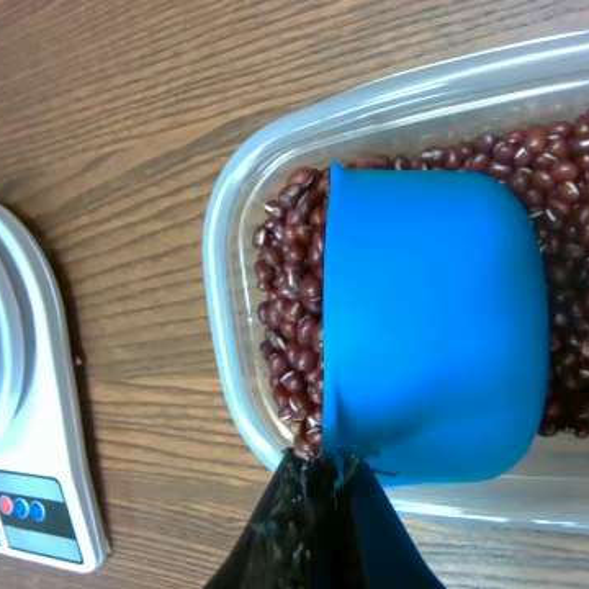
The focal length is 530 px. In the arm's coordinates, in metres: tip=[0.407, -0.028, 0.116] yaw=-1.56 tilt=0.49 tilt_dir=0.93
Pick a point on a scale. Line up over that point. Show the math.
Scale: pixel (10, 496)
Going straight down, the gripper lands at: (368, 451)
Error right in the image ≈ -0.255 m
Error up in the image ≈ -0.114 m
Image right, in the arm's axes = (cos(yaw), sin(yaw)) = (cos(-1.56), sin(-1.56)) = (0.011, -1.000)
Image up, in the arm's axes = (-sin(yaw), cos(yaw)) = (1.000, 0.011)
Move = error right · image right + error up · image up = -0.255 · (0.011, -1.000) + (-0.114) · (1.000, 0.011) = (-0.117, 0.254) m
Goal = tip + move = (0.407, -0.028) + (-0.117, 0.254) = (0.290, 0.226) m
Distance to move = √((-0.117)² + 0.254²) = 0.280 m
Lined up to begin with (within 0.02 m)? 0.280 ≥ 0.02, so no
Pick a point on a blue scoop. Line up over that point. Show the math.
Blue scoop: pixel (436, 336)
Going straight down, the gripper lands at: (368, 451)
Error right in the image ≈ 0.011 m
Error up in the image ≈ 0.023 m
Image right, in the arm's axes = (cos(yaw), sin(yaw)) = (cos(-1.56), sin(-1.56)) = (0.011, -1.000)
Image up, in the arm's axes = (-sin(yaw), cos(yaw)) = (1.000, 0.011)
Move = error right · image right + error up · image up = 0.011 · (0.011, -1.000) + 0.023 · (1.000, 0.011) = (0.023, -0.011) m
Goal = tip + move = (0.407, -0.028) + (0.023, -0.011) = (0.430, -0.039) m
Distance to move = √(0.023² + (-0.011)²) = 0.025 m
Lined up to begin with (within 0.02 m)? 0.025 ≥ 0.02, so no
